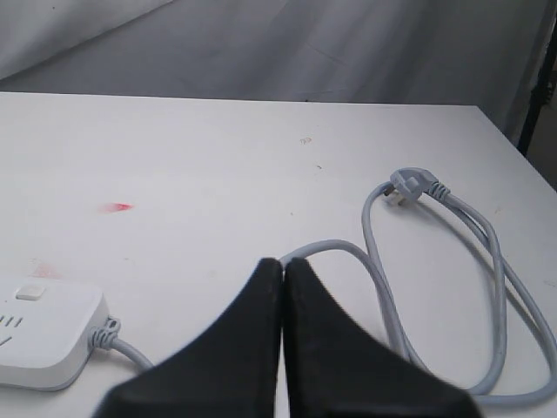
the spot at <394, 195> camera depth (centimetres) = 45.7
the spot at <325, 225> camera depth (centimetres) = 42.6
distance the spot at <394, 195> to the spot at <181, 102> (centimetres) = 37.6
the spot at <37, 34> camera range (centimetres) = 87.6
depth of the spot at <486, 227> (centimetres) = 39.2
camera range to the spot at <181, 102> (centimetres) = 67.1
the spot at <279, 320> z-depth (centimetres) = 9.8
